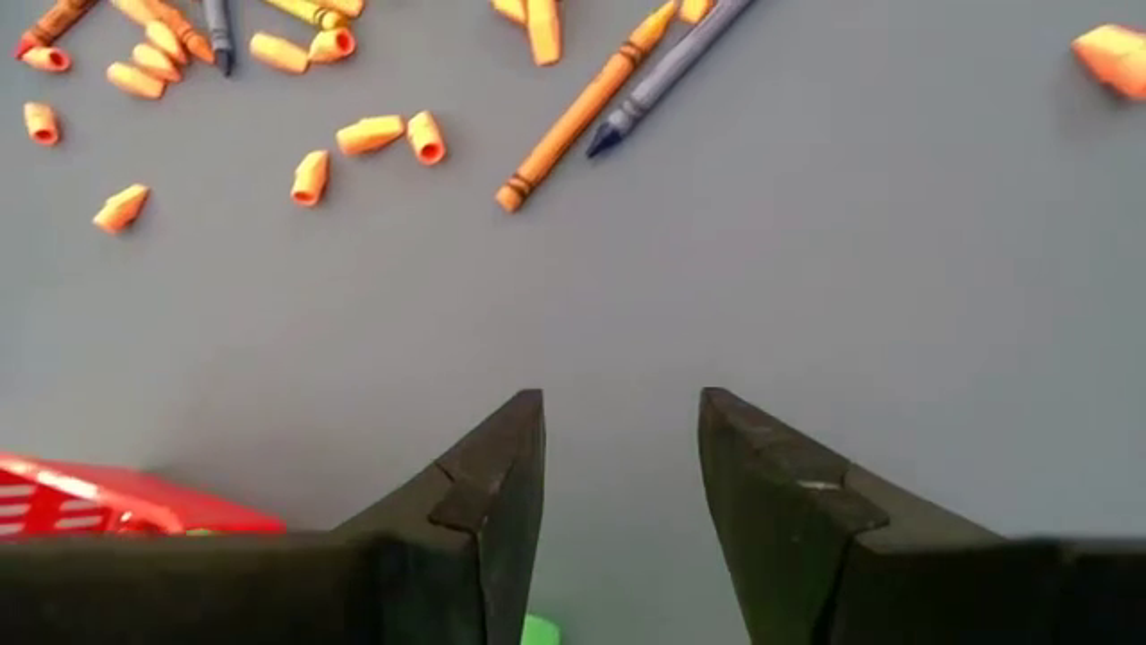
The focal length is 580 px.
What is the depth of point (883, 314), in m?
0.17
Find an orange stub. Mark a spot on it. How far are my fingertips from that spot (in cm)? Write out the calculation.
Where the fingertips would meet: pixel (626, 420), depth ≈ 10.9 cm
Orange stub: pixel (42, 122), depth ≈ 29.5 cm
Ahead = object depth - fingertip depth = 29.5 - 10.9 = 18.6 cm
Right of the fingertips ≈ -28.1 cm
Down from the fingertips ≈ -12.0 cm
Distance = sqrt(ahead^2 + right^2 + down^2) = sqrt(18.6^2 + (-28.1)^2 + (-12.0)^2) = 35.8 cm
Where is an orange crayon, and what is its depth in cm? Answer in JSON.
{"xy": [534, 169], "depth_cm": 20.7}
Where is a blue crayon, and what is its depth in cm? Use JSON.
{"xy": [686, 52], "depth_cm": 19.9}
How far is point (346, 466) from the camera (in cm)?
21.7
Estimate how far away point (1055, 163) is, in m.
0.16
